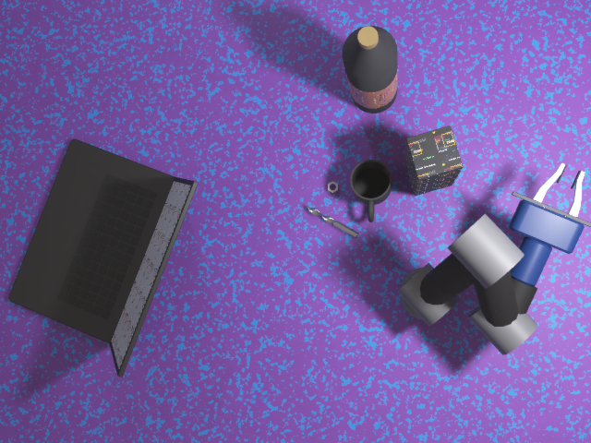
How far away does the laptop at <102, 245> sit from the point where this was shot?
a. 0.67 m
b. 1.41 m
Answer:
b.
Range to the mug at <371, 184>?
a. 0.73 m
b. 1.36 m
c. 0.40 m
Answer:
b.
Along the viewing direction, how far away is the bottle at <371, 68>?
a. 1.13 m
b. 0.33 m
c. 0.18 m
d. 0.61 m
Answer:
a.
What depth does the camera see the box at <432, 160> at?
a. 1.14 m
b. 0.53 m
c. 0.24 m
d. 0.11 m
Answer:
a.
Tell me by how much pixel <163, 217> is farther from the camera than pixel <512, 293>.
a. 0.27 m
b. 0.57 m
Answer:
a.
Quick sanity check: pixel <549, 241> more than 2.5 m out from the camera?
a. Yes
b. No
Answer:
b.
Tell me the distance from the camera to pixel <359, 173>.
a. 1.37 m
b. 0.83 m
c. 3.69 m
d. 2.24 m
Answer:
a.
distance from camera to pixel <91, 294>?
a. 1.41 m
b. 12.05 m
c. 5.89 m
d. 2.88 m
Answer:
a.
